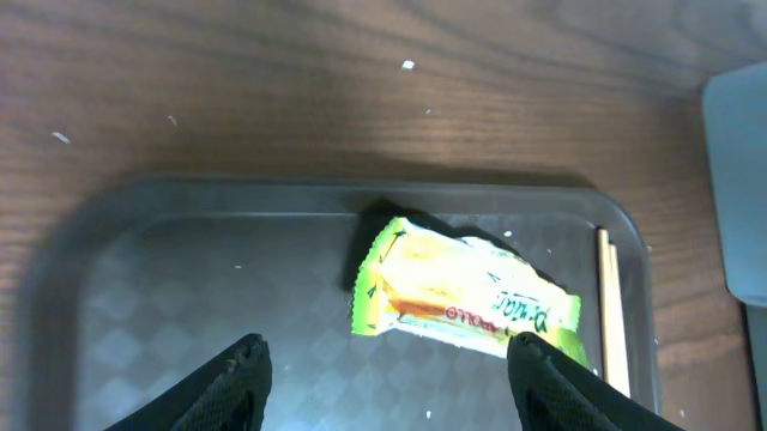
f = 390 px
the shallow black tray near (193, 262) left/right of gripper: left
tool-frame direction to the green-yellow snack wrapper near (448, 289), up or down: down
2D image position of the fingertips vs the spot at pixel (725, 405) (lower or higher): higher
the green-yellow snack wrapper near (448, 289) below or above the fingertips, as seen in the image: above
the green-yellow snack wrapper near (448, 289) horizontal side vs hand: right
